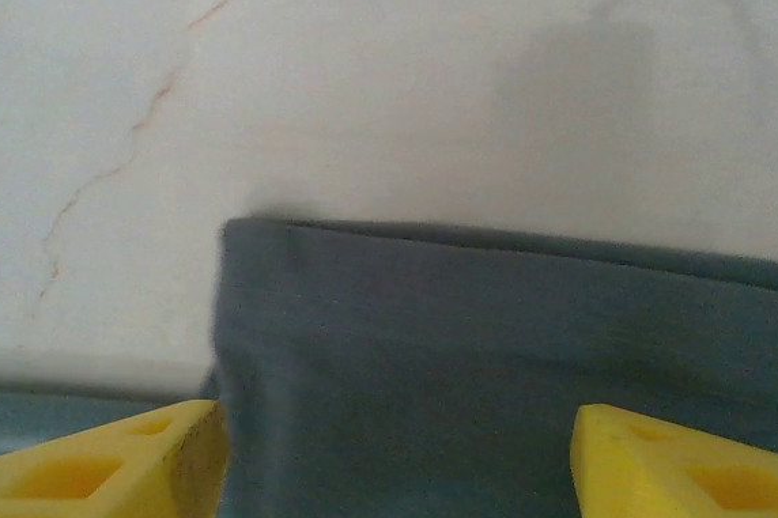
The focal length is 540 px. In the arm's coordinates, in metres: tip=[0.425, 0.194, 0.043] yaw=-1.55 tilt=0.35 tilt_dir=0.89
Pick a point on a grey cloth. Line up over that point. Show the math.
Grey cloth: at (408, 370)
Going straight down, the gripper lands at: (425, 374)
Gap right in the picture: about -0.003 m
Gap up in the picture: about 0.000 m
Picture right, in the arm's axes = (cos(yaw), sin(yaw)) = (cos(-1.55), sin(-1.55)) = (0.021, -1.000)
Picture up, in the arm's axes = (-sin(yaw), cos(yaw)) = (1.000, 0.021)
Move = gap right * picture right + gap up * picture up = -0.003 * (0.021, -1.000) + 0.000 * (1.000, 0.021) = (0.000, 0.003) m
Target = tip + move = (0.425, 0.194) + (0.000, 0.003) = (0.425, 0.197) m
Length of the move = sqrt(0.000^2 + 0.003^2) = 0.003 m
Already lined up (within 0.02 m)? 0.003 < 0.02, so yes
